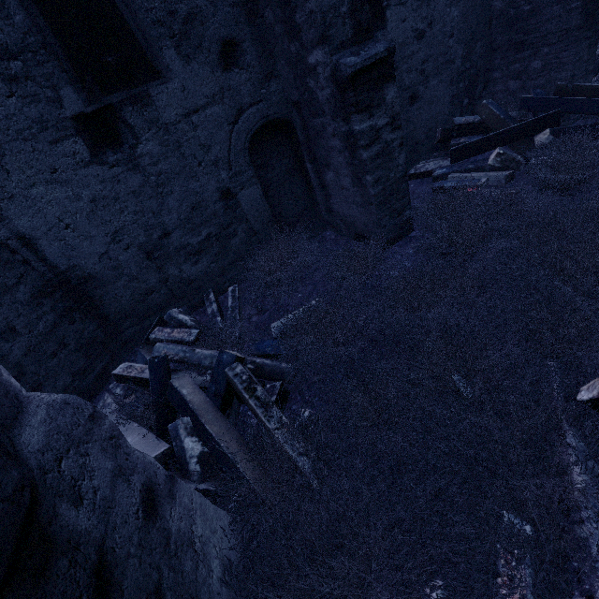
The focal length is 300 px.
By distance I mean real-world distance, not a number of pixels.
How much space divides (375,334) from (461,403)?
1.02 meters

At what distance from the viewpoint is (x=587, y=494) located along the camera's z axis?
1424 millimetres

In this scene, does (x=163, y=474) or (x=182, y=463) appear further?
(x=182, y=463)

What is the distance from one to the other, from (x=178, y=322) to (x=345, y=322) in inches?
93.3

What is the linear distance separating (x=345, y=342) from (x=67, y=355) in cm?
345

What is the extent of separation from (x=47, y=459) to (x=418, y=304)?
2734 mm

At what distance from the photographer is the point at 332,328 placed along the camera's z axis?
311 cm

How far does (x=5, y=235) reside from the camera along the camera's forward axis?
3373 mm

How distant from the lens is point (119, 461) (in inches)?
50.4

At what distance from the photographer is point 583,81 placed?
5012 mm

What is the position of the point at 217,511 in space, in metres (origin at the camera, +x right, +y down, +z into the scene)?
(-0.50, 1.31, 1.84)

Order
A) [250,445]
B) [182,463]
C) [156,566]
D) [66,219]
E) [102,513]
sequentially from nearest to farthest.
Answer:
[102,513] < [156,566] < [250,445] < [182,463] < [66,219]

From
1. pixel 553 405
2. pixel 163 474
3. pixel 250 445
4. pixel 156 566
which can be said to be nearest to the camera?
pixel 156 566

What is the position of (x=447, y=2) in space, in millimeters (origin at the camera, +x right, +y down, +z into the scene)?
(2393, -4794, 4832)

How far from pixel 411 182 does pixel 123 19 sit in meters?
4.87

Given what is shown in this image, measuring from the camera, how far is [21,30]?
2.88 metres

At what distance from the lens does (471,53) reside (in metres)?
5.43

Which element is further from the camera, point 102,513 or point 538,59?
point 538,59

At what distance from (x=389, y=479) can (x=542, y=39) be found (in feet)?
23.1

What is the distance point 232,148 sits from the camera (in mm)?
4156

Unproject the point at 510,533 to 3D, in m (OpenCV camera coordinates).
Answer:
(1.02, 1.13, 1.44)

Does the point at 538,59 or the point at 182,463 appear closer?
the point at 182,463

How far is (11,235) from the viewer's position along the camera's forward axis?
341cm
